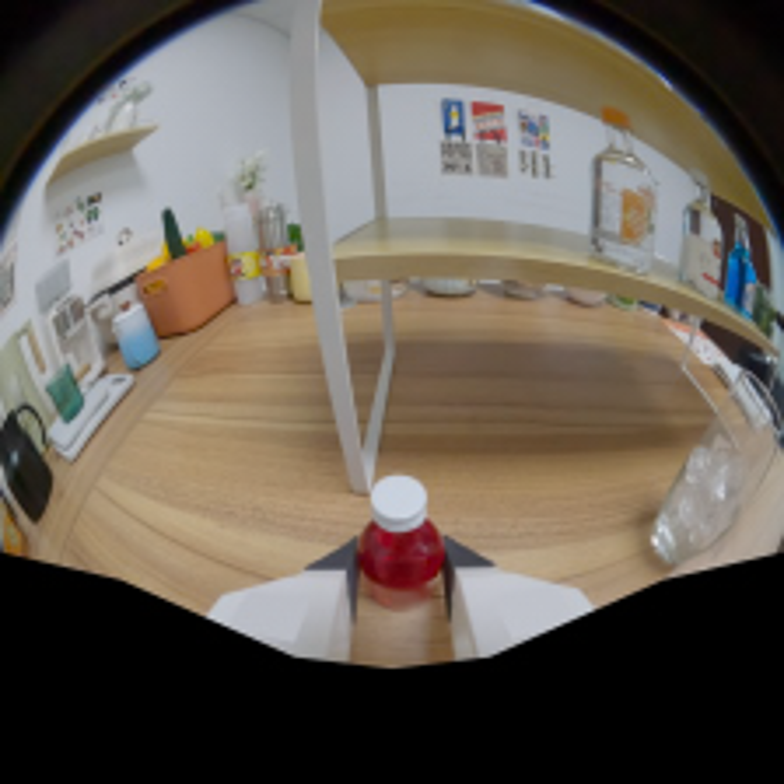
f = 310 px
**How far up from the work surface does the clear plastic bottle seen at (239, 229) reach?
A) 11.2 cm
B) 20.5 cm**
B)

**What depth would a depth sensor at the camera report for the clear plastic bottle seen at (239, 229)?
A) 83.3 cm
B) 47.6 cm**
B)

